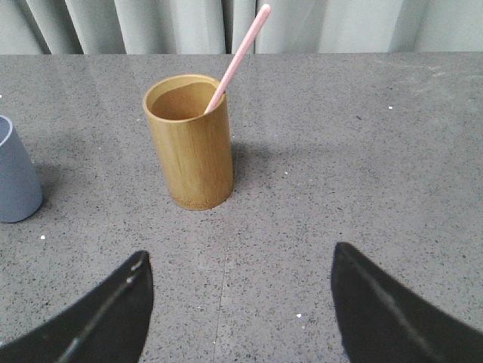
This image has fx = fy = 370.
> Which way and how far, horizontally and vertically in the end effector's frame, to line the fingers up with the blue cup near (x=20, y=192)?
left 9.4 inches and down 3.5 inches
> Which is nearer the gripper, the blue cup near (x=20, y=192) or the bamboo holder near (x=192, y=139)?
bamboo holder
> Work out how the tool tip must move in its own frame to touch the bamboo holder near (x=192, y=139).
left 1.9 inches, down 0.8 inches and forward 9.3 inches
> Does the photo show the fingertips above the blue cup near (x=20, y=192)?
no
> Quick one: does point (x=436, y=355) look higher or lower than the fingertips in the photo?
lower
